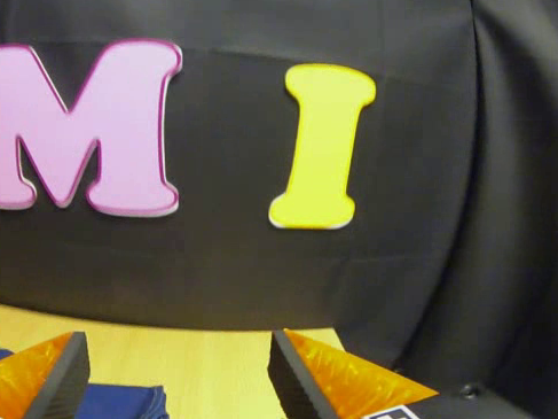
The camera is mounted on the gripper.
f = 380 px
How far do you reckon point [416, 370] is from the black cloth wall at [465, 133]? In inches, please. ~22.1 inches
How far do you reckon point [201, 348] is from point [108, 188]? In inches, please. ~15.1 inches
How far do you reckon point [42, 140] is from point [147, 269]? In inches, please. ~12.2 inches
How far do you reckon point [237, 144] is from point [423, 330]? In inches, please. ~24.1 inches
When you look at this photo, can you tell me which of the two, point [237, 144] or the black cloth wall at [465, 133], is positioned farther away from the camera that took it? the black cloth wall at [465, 133]
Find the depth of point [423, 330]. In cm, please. ~74.9 centimeters
